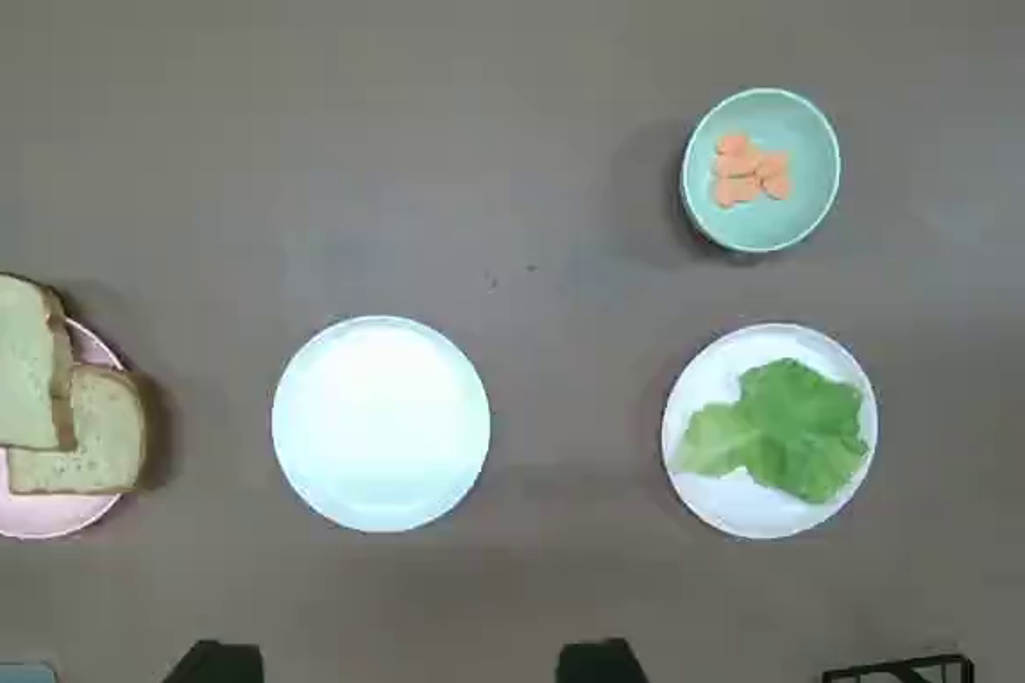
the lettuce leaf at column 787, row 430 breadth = 15 centimeters
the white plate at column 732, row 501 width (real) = 19 centimeters
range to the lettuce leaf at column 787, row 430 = 59 centimeters
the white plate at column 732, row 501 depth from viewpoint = 60 centimeters
